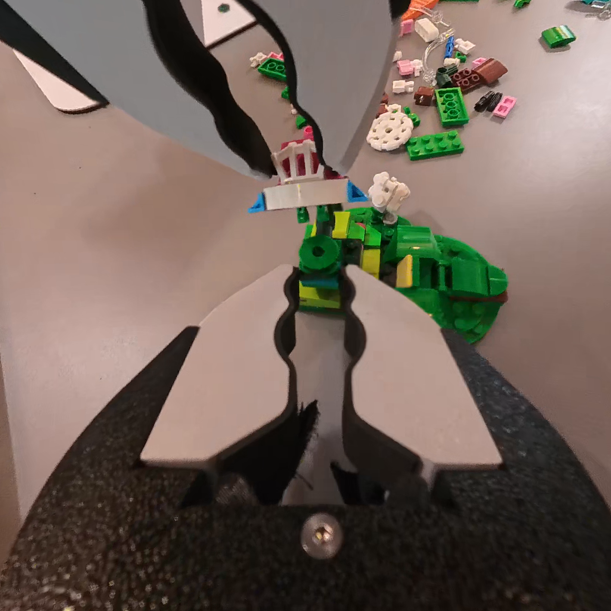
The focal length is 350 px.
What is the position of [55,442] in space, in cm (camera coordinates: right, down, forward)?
(-11.0, 6.0, 16.1)

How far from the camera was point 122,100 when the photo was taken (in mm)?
86

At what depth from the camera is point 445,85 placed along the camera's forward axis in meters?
0.22

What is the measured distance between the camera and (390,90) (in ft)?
0.77

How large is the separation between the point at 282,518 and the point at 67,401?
159mm

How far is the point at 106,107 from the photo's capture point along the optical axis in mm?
269

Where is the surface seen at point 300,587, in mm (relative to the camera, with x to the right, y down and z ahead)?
(0, 36, 46)

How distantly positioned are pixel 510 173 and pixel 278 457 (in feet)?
0.66

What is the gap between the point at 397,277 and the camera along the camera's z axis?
157 mm

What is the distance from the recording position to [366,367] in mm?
82

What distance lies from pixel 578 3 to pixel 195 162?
314 mm

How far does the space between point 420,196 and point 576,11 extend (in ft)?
0.71

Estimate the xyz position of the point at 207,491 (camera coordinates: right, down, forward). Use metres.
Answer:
(-0.018, 0.034, 0.065)

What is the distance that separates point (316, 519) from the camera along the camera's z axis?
5.3cm

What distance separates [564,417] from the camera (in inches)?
5.34

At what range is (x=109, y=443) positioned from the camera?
6.8 centimetres

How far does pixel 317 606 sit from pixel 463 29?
348 mm
